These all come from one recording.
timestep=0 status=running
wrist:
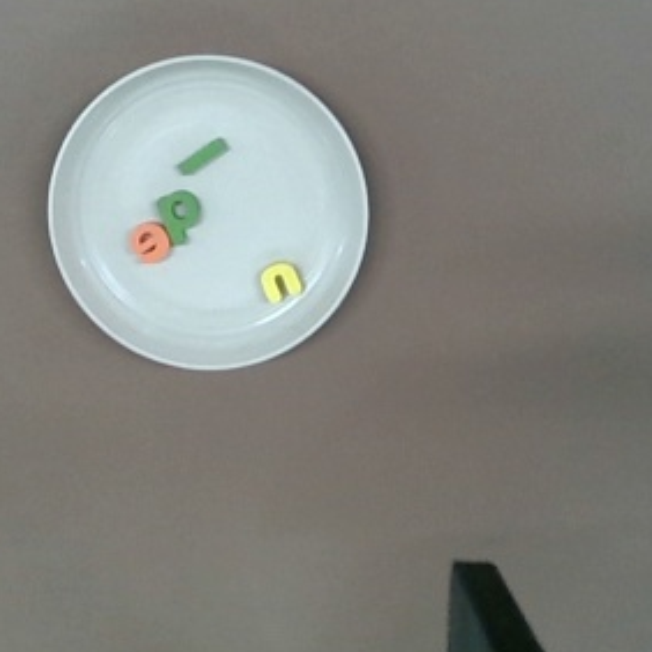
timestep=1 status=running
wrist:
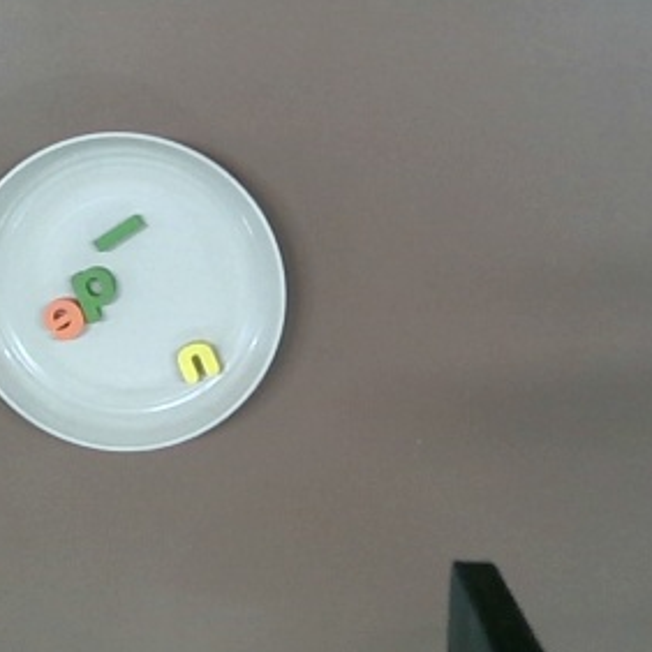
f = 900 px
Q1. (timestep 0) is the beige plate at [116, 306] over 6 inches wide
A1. yes

